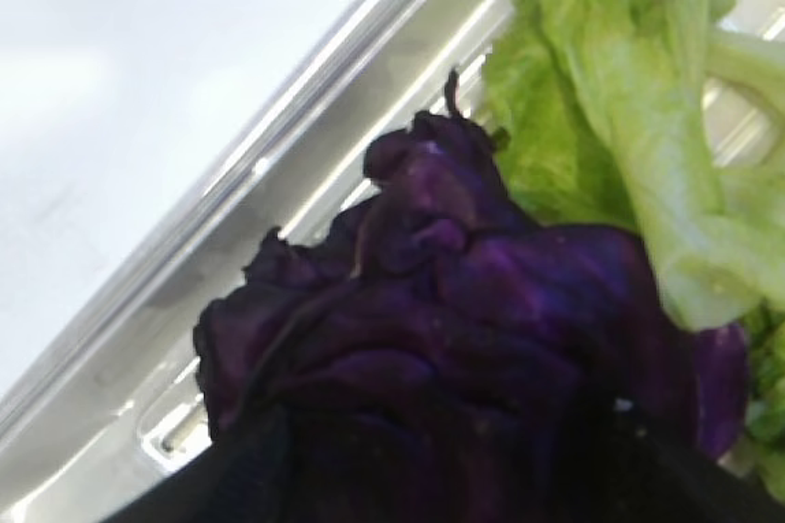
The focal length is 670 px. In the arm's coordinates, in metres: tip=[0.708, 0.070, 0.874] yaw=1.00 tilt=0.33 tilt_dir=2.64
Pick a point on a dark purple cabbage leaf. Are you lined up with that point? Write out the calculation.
Dark purple cabbage leaf: pixel (451, 342)
Spot straight below the gripper: (444, 452)
Error right in the picture: about 0.002 m
Error up in the picture: about 0.021 m
Picture right, in the arm's axes = (cos(yaw), sin(yaw)) = (cos(1.00), sin(1.00)) = (0.540, 0.841)
Picture up, in the arm's axes = (-sin(yaw), cos(yaw)) = (-0.841, 0.540)
Move = error right * picture right + error up * picture up = 0.002 * (0.540, 0.841) + 0.021 * (-0.841, 0.540) = (-0.017, 0.013) m
Target = tip + move = (0.708, 0.070) + (-0.017, 0.013) = (0.691, 0.083) m
Length of the move = sqrt((-0.017)^2 + 0.013^2) = 0.021 m
Lined up (within 0.02 m)? 0.021 >= 0.02, so no
